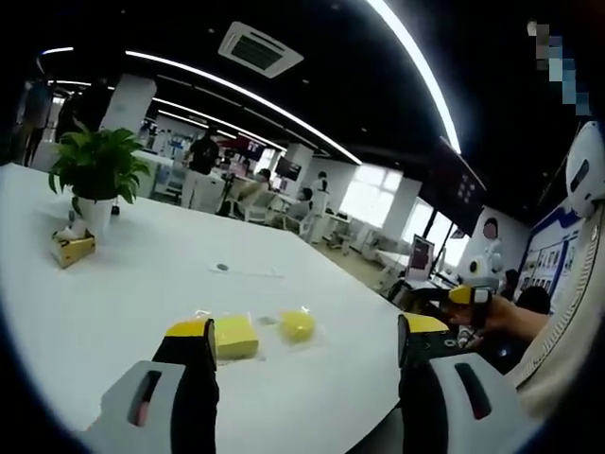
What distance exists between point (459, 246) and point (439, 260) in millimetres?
2906

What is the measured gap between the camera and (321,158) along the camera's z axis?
670.6 centimetres

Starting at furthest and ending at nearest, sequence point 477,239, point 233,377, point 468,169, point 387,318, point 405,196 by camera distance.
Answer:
point 405,196
point 477,239
point 468,169
point 387,318
point 233,377

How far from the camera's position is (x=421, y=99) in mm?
2043

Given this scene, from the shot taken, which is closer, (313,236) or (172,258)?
(172,258)

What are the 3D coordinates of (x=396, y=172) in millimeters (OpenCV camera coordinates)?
(2611, -1581, 5255)

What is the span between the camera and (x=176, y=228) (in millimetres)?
691

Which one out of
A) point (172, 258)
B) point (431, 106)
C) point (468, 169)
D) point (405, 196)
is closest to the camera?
point (172, 258)

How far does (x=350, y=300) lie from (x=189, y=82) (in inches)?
226.82

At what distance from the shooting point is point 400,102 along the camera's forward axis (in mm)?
2377

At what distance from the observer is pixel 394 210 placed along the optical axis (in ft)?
16.688

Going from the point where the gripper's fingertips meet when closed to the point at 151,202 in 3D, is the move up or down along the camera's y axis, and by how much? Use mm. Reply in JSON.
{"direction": "up", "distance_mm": 174}

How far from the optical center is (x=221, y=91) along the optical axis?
12.846 ft

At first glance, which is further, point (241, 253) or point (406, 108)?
point (406, 108)

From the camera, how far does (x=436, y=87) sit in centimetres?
127.5

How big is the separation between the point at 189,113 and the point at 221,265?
649.8 cm

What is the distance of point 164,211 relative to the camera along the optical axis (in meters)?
0.786

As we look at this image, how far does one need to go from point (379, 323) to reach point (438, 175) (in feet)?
2.396

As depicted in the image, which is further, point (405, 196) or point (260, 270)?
point (405, 196)

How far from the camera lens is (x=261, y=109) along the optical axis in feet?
15.810

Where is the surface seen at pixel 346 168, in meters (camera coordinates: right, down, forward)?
(1.307, -1.912, 6.303)

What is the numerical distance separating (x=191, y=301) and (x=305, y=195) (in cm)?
313.6

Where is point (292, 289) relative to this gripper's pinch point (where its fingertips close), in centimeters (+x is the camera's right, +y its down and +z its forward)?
(-4.5, 16.0, 52.5)

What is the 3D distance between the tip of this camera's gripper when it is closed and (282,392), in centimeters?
27.2

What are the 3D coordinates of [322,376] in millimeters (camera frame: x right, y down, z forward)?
(33, 304, 323)

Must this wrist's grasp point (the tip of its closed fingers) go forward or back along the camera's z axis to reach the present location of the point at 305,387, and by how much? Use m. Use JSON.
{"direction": "forward", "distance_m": 0.160}

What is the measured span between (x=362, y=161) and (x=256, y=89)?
3911 millimetres
